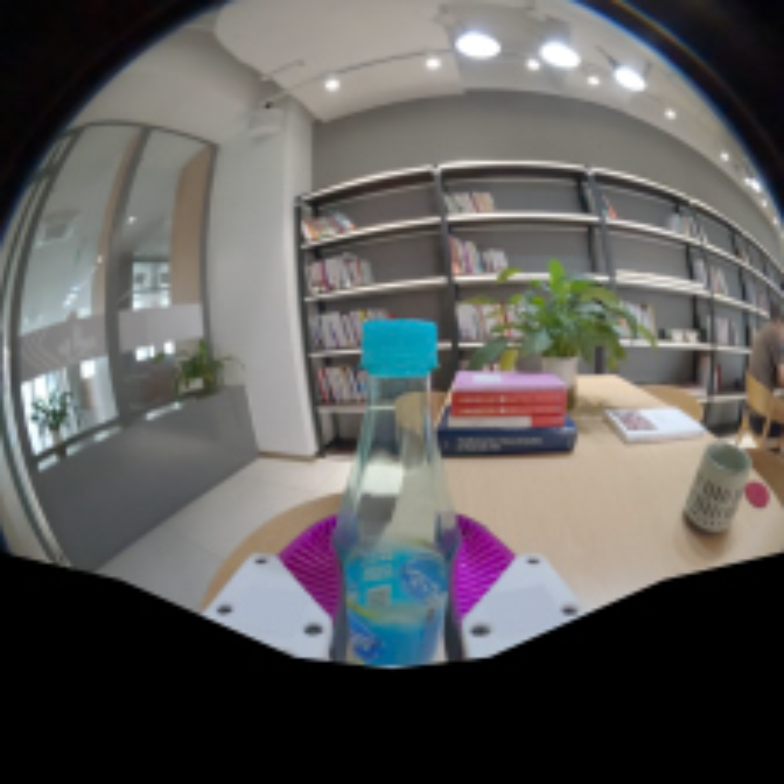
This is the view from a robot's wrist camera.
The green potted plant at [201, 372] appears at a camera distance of 204 centimeters.
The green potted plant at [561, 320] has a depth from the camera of 57 centimeters.
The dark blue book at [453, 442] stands 4 centimeters high.
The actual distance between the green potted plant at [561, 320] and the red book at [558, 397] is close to 21 centimeters.
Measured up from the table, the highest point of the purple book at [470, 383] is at 12 centimeters.
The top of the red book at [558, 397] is 10 centimeters above the table.
